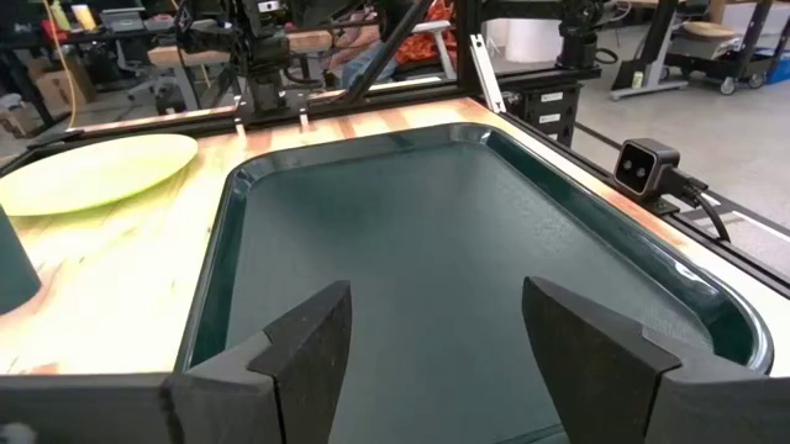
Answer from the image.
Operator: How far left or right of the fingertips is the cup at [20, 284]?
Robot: left by 33.1 cm
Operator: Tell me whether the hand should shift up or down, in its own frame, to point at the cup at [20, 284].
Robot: down
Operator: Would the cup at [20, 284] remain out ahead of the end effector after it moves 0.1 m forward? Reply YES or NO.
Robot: YES
